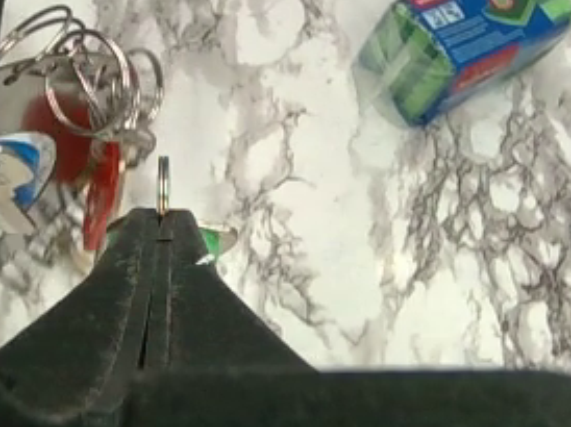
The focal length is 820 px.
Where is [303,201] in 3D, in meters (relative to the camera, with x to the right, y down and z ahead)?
(0.010, -0.009, 0.526)

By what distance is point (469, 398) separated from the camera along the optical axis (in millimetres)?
35

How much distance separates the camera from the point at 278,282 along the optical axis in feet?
1.64

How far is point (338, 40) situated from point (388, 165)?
0.10m

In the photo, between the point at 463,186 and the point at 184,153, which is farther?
the point at 463,186

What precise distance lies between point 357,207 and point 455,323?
0.09 meters

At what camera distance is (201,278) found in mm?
108

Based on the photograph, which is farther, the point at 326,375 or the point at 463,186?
the point at 463,186

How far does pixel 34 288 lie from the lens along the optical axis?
45.7 centimetres

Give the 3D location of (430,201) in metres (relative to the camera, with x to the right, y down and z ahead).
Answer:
(0.093, -0.009, 0.551)

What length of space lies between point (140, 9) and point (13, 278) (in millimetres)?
211

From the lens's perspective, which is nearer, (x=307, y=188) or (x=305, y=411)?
(x=305, y=411)

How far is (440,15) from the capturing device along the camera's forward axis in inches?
20.55

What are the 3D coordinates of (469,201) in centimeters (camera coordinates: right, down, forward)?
(12.1, -0.9, 55.9)

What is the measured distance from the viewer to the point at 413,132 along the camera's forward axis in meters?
0.57

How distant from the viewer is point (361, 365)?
492 mm

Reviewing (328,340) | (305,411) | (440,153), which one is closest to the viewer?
(305,411)

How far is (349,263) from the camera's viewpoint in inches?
20.32

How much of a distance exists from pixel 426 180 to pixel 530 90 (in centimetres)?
12.3

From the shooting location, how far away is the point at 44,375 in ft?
0.25

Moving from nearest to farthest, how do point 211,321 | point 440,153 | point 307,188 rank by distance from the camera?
point 211,321
point 307,188
point 440,153

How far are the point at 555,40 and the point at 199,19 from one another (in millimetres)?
243

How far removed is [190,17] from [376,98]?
0.462ft
